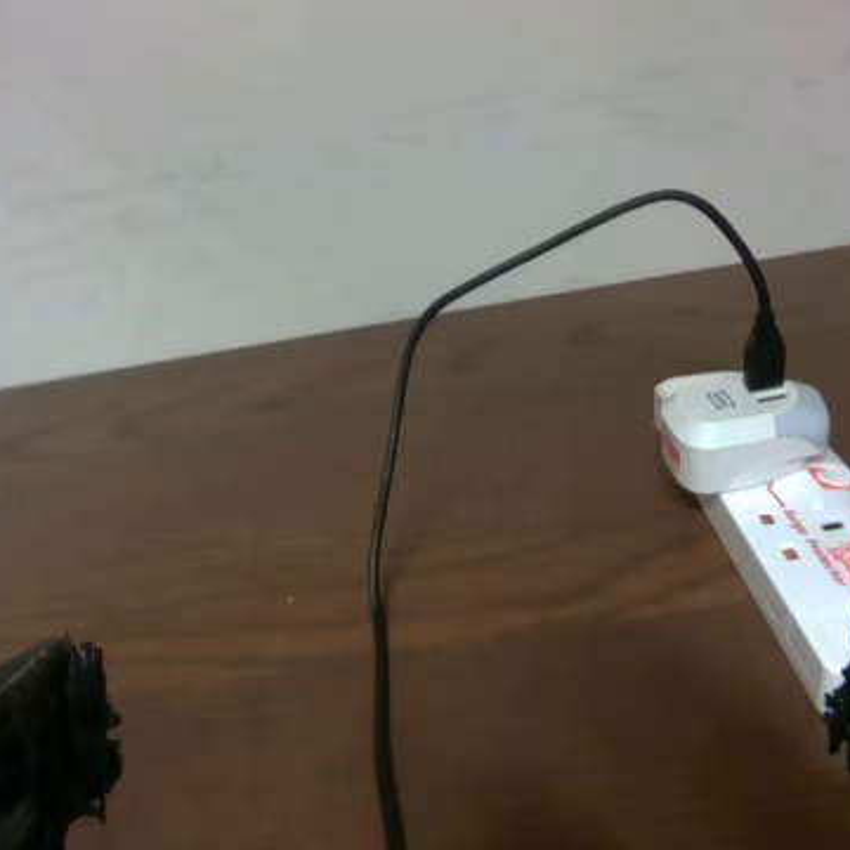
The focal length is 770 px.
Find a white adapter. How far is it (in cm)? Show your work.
Location: (740, 435)
Edge pixels: (662, 440), (828, 416)
Apparent size = √((828 - 662)² + (440 - 416)²) = 168 px
True size ≈ 7.2 cm
Depth = focal length × true size / apparent size = 770 × 7.2 / 168 = 33.0 cm
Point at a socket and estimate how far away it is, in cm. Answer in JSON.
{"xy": [820, 544], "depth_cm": 30.3}
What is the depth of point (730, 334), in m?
0.508
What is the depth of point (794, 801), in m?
0.242
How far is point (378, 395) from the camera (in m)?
0.514
